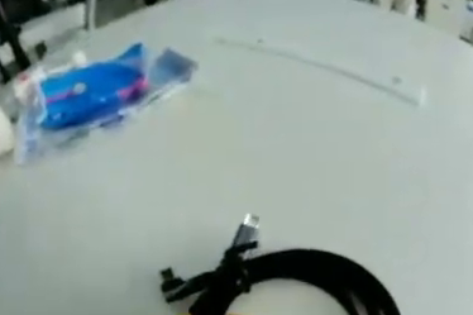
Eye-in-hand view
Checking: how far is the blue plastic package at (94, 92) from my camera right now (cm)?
26.1

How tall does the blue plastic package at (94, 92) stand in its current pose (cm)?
4.1

